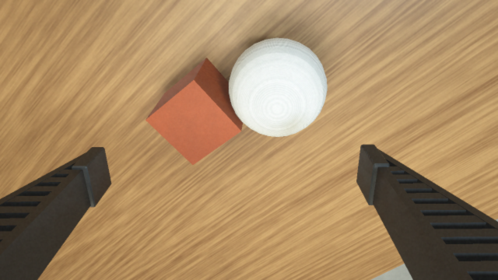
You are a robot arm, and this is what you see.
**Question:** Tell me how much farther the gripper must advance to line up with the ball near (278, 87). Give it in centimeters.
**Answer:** 6.8 cm ahead.

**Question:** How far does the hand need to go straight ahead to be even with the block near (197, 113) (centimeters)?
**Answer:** Something like 9.1 cm.

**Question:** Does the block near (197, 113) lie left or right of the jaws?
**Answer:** Left.

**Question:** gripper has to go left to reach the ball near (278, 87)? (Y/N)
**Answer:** N

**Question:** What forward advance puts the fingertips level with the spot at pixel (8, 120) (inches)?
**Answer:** 6.1 in in the pointing direction.

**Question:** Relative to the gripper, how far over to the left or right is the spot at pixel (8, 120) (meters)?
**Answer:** From here, 0.207 m left.

